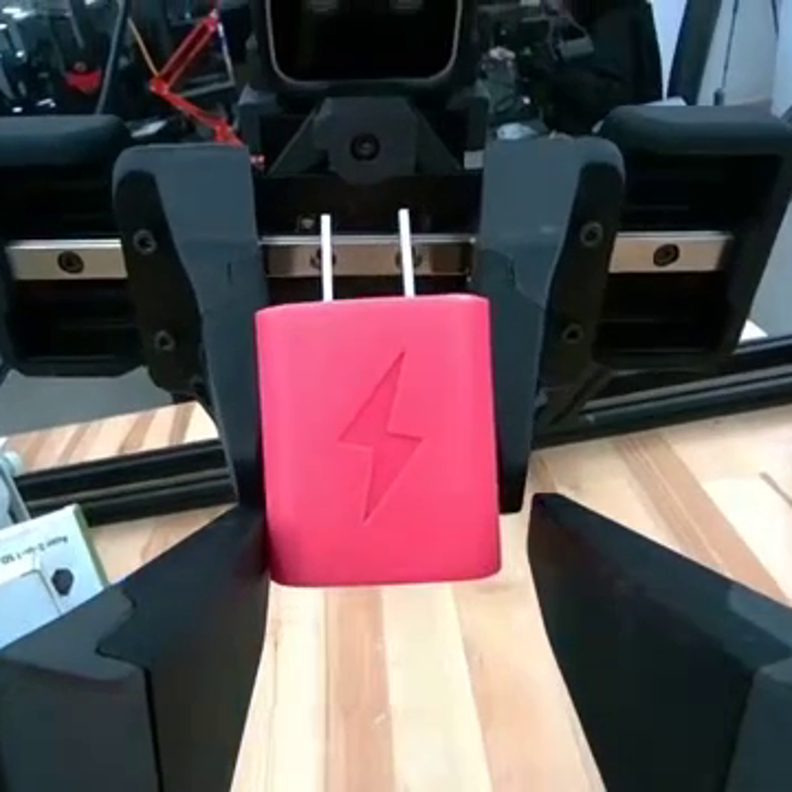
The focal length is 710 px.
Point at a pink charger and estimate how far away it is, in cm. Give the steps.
Pixel: (377, 441)
Endpoints: (262, 405), (492, 392)
Size in pixels = √((492 − 262)² + (405 − 392)²) = 230 px
Real size ≈ 3.1 cm
Distance from the camera = focal length × real size ÷ size in pixels = 710 × 3.1 ÷ 230 = 9.6 cm
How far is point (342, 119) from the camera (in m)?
0.164
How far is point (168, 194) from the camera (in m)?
0.141
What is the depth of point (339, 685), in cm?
39.8
